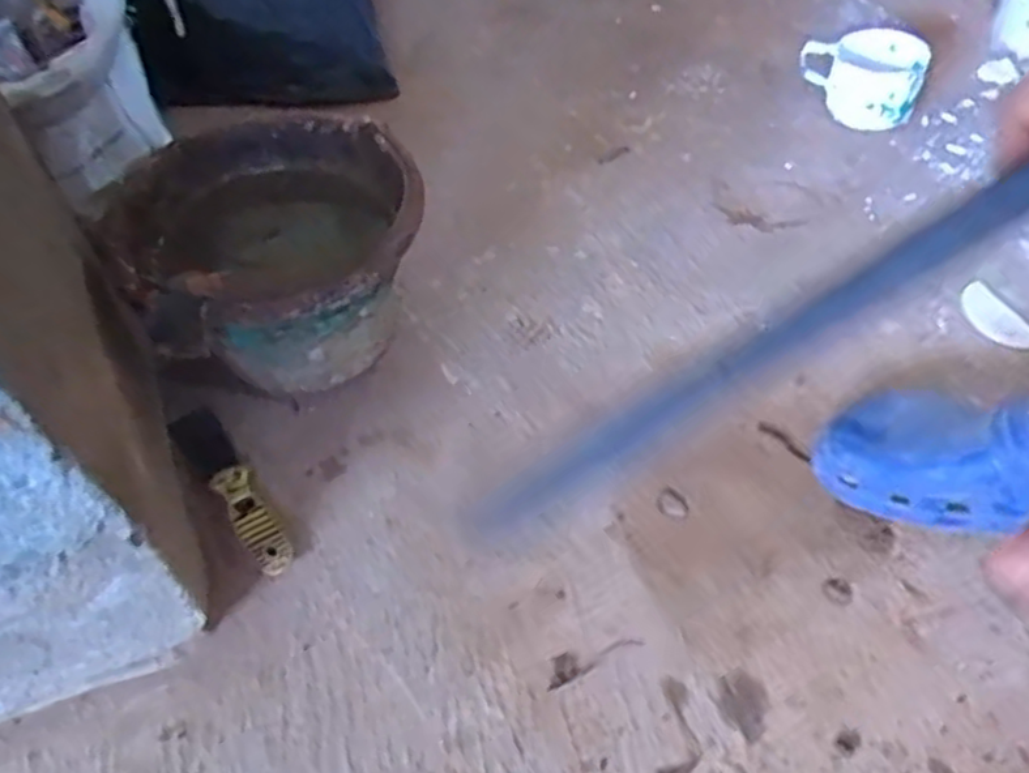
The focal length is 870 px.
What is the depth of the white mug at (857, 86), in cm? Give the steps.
Edges: (799, 61), (931, 61)
True size across the view: about 15.3 cm
Size in the image = 931 - 799 = 132 px
Depth = focal length * true size / size in the image = 870 * 15.3 / 132 = 100.8 cm
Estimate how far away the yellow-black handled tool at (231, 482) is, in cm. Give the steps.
Edges: (186, 415), (287, 567)
True size across the view: about 15.3 cm
Size in the image = sqrt((287 - 186)^2 + (567 - 415)^2) = 182 px
Depth = focal length * true size / size in the image = 870 * 15.3 / 182 = 73.1 cm
